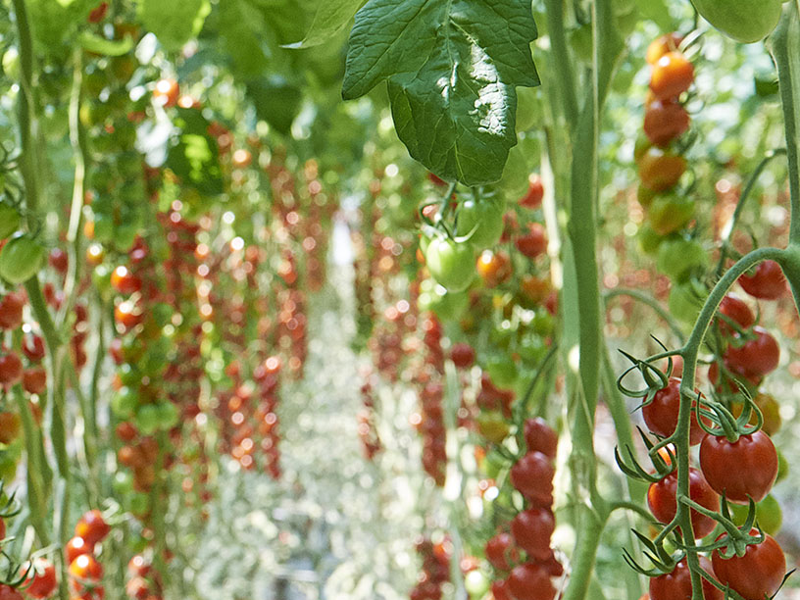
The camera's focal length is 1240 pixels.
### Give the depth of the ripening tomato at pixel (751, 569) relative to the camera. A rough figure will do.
That's 0.54 m.

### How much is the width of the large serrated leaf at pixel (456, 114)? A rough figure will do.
Something like 0.07 m.

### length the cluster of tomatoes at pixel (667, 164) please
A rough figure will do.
I'd put the cluster of tomatoes at pixel (667, 164) at 0.16 m.

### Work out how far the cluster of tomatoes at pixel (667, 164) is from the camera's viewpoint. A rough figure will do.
Its depth is about 0.82 m.

